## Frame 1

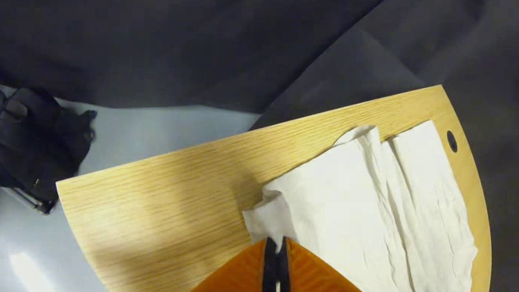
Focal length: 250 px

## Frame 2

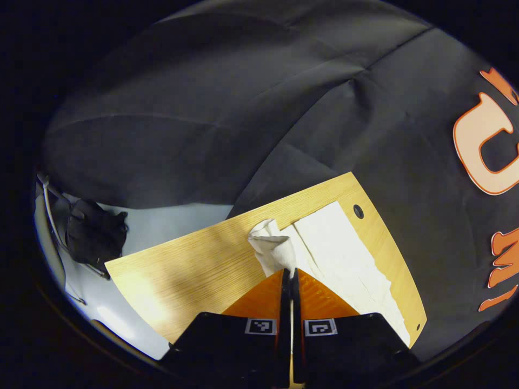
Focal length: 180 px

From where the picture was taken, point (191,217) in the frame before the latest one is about 14.7 cm away.
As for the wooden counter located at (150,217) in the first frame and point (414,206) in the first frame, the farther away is point (414,206) in the first frame.
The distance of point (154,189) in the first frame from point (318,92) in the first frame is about 61.6 cm.
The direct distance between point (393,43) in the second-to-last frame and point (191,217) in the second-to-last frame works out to 59.8 cm.
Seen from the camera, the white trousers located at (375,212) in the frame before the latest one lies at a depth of 20.8 cm.
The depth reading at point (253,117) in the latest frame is 46.4 cm.
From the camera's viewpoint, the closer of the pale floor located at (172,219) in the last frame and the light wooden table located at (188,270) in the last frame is the light wooden table.
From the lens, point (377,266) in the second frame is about 37.8 cm away.
